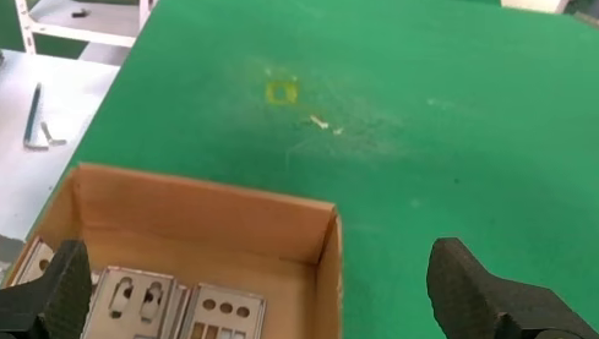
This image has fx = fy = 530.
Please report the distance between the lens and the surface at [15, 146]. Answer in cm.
roughly 56.1 cm
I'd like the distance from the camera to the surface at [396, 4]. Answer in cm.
roughly 74.2 cm
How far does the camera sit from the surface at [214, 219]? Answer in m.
roughly 0.358 m
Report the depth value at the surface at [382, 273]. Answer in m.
roughly 0.385 m
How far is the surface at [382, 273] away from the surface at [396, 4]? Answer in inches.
roughly 18.3 in
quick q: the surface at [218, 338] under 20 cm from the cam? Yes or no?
no
